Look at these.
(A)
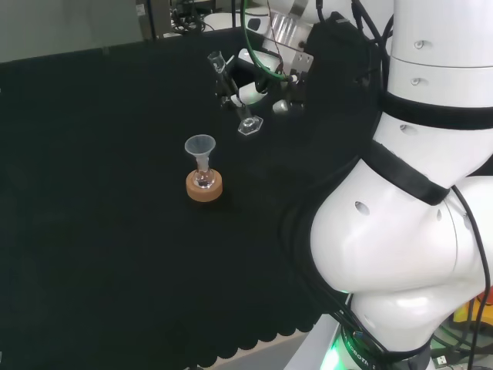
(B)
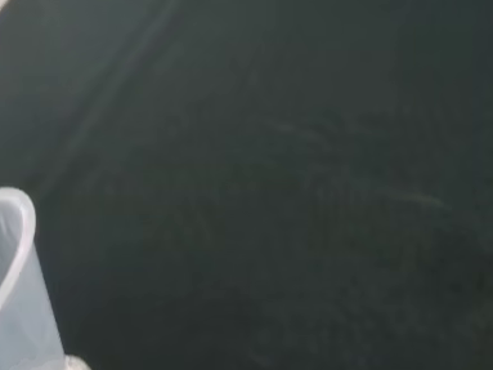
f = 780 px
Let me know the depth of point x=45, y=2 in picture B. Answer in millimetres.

The distance between the lens and point x=45, y=2 in picture B is 655 mm.

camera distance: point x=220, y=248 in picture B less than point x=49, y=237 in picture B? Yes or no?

yes

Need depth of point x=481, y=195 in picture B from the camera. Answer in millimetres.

The camera sees point x=481, y=195 in picture B at a depth of 282 mm.

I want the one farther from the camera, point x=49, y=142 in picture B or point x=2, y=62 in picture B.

Of the two, point x=49, y=142 in picture B and point x=2, y=62 in picture B, the farther is point x=2, y=62 in picture B.

